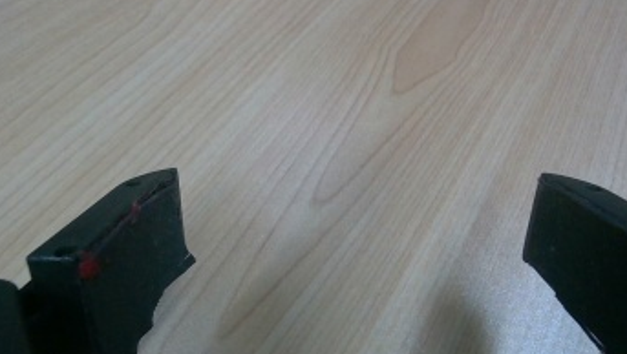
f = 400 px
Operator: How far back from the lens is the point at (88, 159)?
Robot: 14.9 cm or so.
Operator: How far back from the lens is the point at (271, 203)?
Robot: 13.5 cm or so.
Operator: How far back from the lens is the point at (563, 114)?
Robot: 14.9 cm or so.
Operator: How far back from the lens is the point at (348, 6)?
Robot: 19.1 cm or so.
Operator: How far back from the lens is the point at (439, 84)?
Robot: 16.0 cm or so.
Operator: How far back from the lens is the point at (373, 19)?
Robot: 18.5 cm or so.
